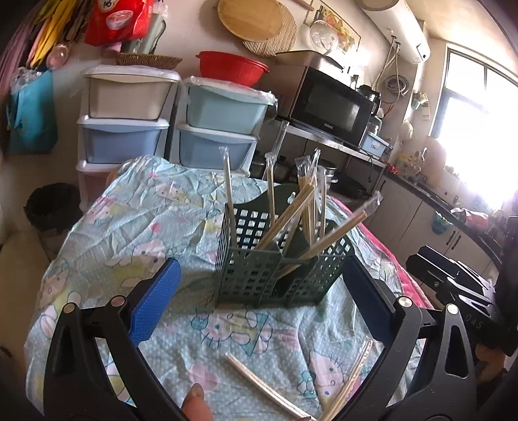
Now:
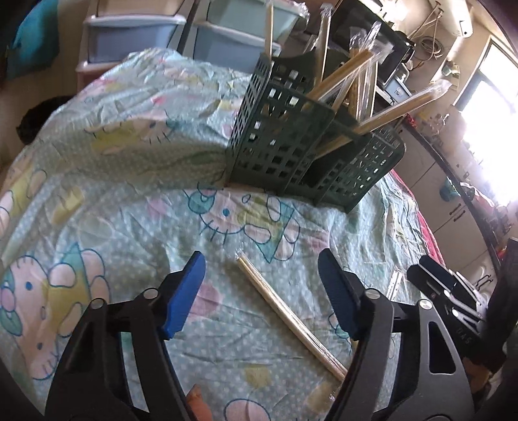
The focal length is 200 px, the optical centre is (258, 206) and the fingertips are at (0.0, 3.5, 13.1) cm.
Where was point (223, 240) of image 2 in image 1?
[217, 345]
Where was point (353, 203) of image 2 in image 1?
[321, 296]
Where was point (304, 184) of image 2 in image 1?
[274, 296]
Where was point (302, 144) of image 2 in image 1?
[264, 276]
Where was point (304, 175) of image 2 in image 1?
[273, 290]
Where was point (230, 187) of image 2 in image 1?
[218, 309]
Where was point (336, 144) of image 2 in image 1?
[291, 268]
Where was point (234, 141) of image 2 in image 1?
[218, 267]
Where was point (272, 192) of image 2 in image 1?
[250, 305]
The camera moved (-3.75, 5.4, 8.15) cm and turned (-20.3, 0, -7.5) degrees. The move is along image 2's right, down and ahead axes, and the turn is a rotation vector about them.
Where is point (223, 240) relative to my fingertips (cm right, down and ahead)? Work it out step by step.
Same point in image 1: (217, 345)
Lens distortion: too large to triangulate
Estimated depth ≈ 15.2 cm
Right of the camera = (x - centre x) * depth / focal length = (223 - 258) * 15.2 / 200 = -2.7 cm
Down from the camera = (y - centre y) * depth / focal length = (240 - 206) * 15.2 / 200 = 2.6 cm
Offset = (right, down, depth) - fingertips = (-2.7, 2.6, 15.2) - (0.0, 3.5, 13.1) = (-2.7, -0.9, 2.1) cm
Between the fingers? no
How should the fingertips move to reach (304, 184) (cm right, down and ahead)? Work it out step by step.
Same point in image 1: (274, 296)
Lens distortion: small
With the camera's turn undone = (274, 296) rotated by (20.3, 0, 7.5) degrees = (266, 221)
Shift in x = 266 - 304 = -38 px
Pixels from centre = 266 - 258 = 8 px
Depth = (focal length * move right - pixels from centre * move ahead) / shift = (200 * (-3.75) - 8 * 8.15) / (-38) = (-750 - 65.2) / (-38) = -815.2 / (-38) = 21.5 cm
Right of the camera = (x - centre x) * depth / focal length = (304 - 258) * 21.5 / 200 = 4.9 cm
Down from the camera = (y - centre y) * depth / focal length = (184 - 206) * 21.5 / 200 = -2.4 cm
Offset = (right, down, depth) - fingertips = (4.9, -2.4, 21.5) - (0.0, 3.5, 13.1) = (4.9, -5.9, 8.4) cm
Between the fingers? no
